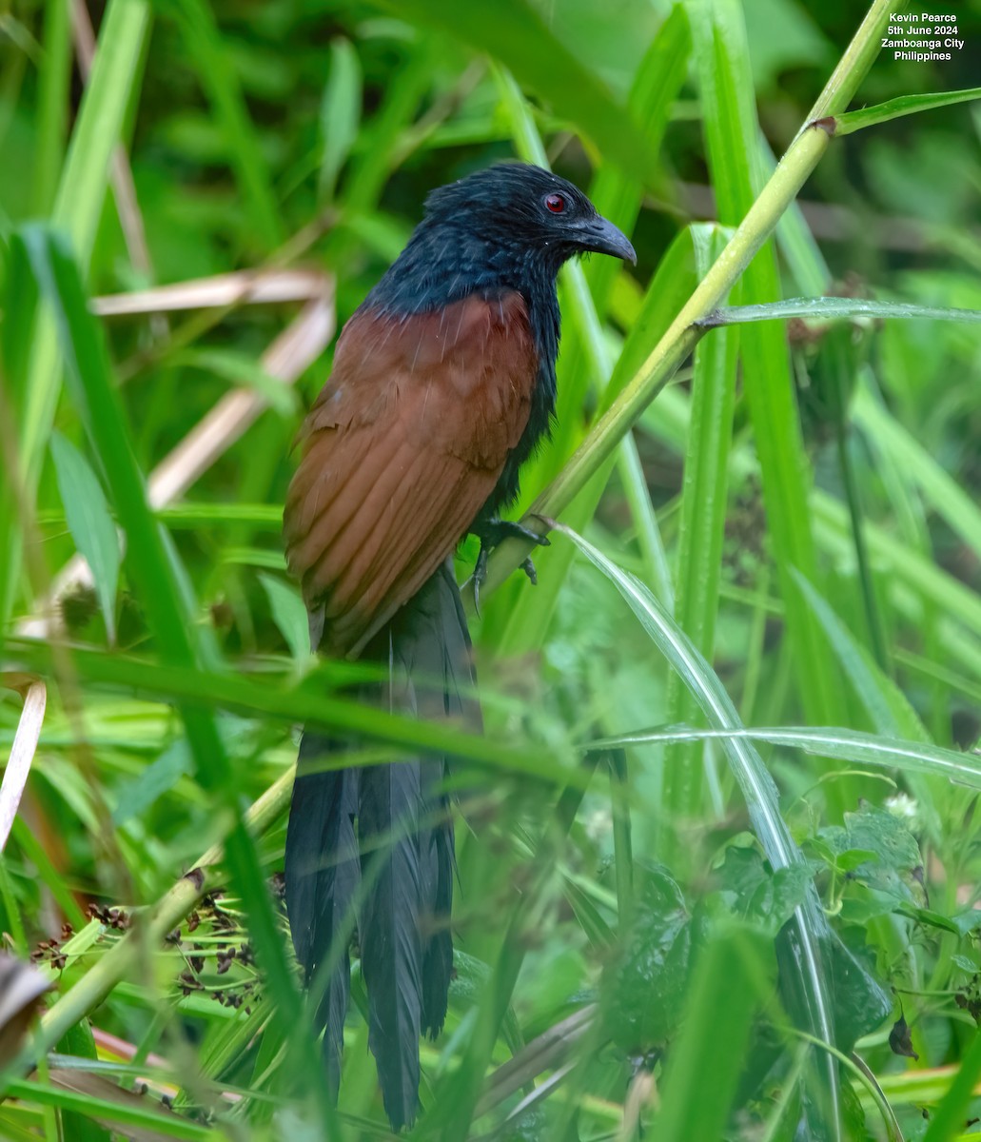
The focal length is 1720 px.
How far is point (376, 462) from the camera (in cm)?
80.7
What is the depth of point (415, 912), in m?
0.65
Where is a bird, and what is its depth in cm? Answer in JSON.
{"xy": [393, 573], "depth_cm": 78.0}
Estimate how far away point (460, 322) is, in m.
0.88
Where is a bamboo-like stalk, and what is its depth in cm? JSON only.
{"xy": [152, 926], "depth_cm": 62.5}
